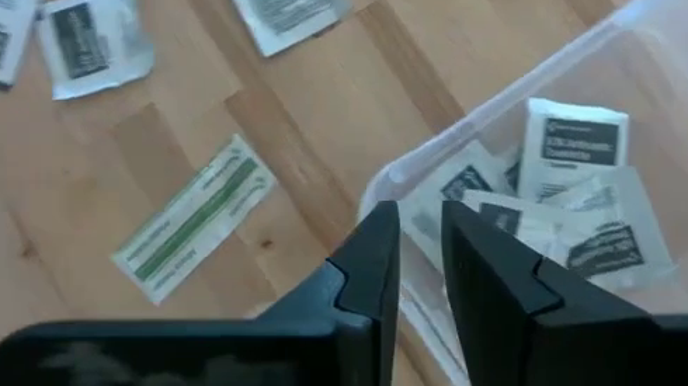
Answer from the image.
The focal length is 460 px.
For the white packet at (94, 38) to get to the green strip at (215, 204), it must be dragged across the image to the right.
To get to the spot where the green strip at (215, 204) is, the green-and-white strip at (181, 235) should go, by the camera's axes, 0.017 m to the right, 0.015 m up and 0.001 m forward.
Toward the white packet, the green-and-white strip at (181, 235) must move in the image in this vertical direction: up.
